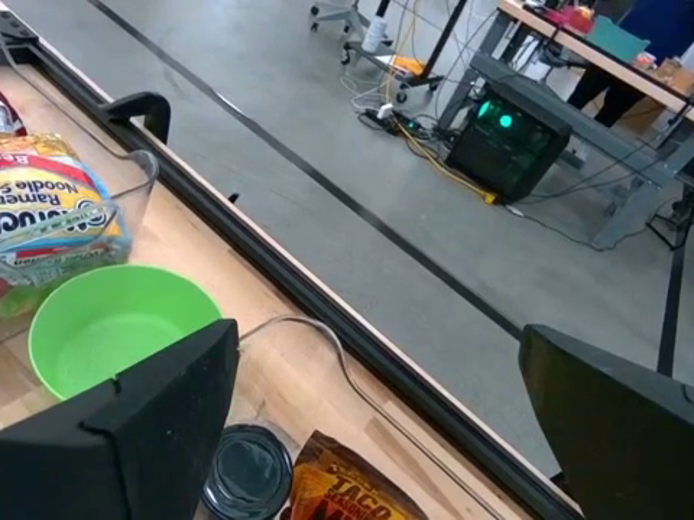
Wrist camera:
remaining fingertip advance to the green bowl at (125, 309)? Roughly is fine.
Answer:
0.22m ahead.
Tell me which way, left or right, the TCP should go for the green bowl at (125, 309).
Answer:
Going by the photo, left.
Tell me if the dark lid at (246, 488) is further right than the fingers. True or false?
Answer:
false
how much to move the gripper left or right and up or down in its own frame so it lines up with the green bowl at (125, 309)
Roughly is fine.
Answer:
You'd move 0.17m left and 0.10m down.
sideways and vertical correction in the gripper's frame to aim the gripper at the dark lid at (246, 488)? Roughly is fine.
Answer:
Shift 0.05m left and 0.11m down.
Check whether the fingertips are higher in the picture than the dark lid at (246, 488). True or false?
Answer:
True.
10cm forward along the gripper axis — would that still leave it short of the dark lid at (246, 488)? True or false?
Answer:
false
